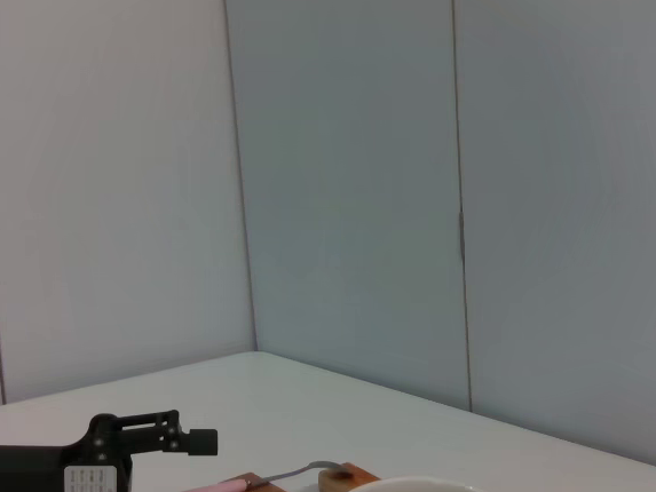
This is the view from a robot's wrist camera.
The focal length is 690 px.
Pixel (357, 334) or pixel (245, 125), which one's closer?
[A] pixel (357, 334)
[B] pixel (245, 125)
[A]
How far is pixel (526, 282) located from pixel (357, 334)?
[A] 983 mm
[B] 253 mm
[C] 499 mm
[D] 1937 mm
[B]
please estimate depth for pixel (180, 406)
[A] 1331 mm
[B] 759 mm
[B]
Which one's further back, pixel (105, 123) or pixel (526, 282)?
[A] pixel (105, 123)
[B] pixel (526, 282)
[A]
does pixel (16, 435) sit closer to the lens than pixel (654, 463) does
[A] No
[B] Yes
[A]
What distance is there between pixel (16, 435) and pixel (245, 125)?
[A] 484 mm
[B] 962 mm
[A]
